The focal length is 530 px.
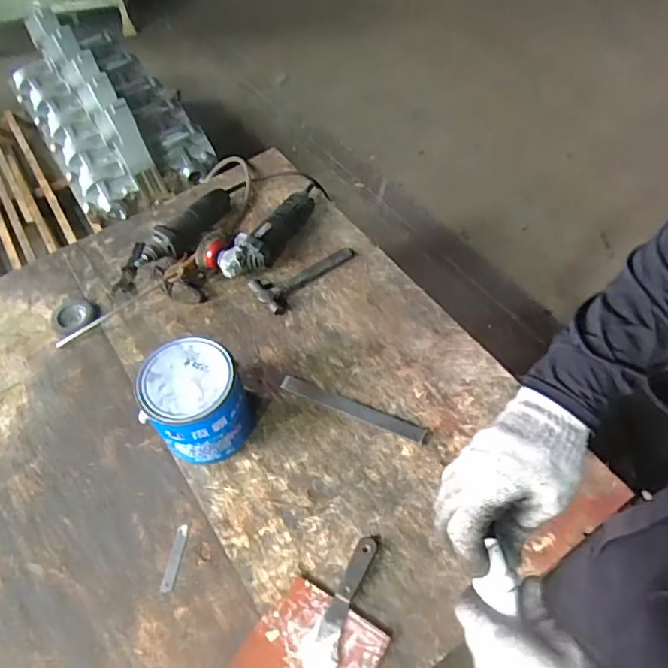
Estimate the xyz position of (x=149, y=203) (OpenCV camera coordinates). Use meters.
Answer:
(-0.642, -0.455, 1.834)

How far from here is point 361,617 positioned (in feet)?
2.396

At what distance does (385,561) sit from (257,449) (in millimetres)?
279

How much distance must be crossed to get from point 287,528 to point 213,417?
216 mm

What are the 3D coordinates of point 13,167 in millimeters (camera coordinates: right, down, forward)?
(-1344, -696, 2204)

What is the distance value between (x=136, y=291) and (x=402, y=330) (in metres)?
0.585

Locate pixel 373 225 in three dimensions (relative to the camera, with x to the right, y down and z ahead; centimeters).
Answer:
(14.2, -39.3, 193.2)

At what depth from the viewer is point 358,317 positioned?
1.038 meters

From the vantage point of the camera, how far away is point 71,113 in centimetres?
214.6

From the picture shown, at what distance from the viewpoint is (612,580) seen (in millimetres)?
612

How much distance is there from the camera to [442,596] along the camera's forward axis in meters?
0.758

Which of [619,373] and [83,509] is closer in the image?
[619,373]

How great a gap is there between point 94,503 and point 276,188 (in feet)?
2.673

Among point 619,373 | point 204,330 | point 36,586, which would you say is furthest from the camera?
point 204,330

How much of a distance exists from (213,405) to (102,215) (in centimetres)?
128.1

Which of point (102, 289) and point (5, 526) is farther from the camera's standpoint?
point (102, 289)

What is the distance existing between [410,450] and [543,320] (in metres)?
0.869

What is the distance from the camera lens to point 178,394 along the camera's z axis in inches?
30.93

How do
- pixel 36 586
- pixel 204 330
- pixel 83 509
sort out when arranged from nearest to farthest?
pixel 36 586 → pixel 83 509 → pixel 204 330

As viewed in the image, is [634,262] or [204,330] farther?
[204,330]

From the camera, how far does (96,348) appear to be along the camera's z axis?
1.046 meters

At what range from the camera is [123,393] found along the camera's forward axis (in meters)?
0.992

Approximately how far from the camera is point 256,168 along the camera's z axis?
1340 millimetres
